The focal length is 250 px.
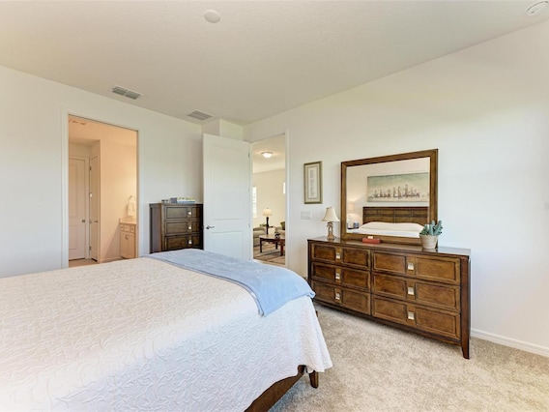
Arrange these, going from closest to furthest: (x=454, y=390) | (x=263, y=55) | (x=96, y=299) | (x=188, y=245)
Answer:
(x=96, y=299), (x=454, y=390), (x=263, y=55), (x=188, y=245)

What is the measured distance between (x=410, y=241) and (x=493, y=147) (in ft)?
3.60

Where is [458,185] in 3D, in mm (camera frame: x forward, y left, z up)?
(2459, -1753, 199)

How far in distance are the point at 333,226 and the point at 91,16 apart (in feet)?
10.2

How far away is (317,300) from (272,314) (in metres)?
1.81

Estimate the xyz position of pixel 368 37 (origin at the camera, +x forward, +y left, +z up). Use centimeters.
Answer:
(221, -81, 146)

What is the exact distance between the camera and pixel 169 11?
6.15ft

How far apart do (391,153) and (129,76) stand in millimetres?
3044

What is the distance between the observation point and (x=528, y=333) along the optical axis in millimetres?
2144

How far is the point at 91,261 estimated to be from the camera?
5.28 m

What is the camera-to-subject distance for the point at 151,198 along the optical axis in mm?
3769

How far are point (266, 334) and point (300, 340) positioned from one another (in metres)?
0.33

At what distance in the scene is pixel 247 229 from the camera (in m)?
4.31

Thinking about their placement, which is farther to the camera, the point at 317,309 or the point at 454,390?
the point at 317,309

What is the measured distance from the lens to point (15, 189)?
2.64 m

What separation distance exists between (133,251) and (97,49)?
3706 mm

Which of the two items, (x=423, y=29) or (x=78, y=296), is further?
(x=423, y=29)

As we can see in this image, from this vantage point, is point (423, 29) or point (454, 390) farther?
point (423, 29)

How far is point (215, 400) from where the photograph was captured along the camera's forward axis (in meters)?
1.06

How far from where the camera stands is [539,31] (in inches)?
83.1

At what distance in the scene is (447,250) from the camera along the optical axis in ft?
7.41

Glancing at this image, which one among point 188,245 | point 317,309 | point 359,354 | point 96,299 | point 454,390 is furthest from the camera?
point 188,245

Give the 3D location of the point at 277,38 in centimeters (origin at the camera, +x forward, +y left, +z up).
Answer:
(219, -3, 145)
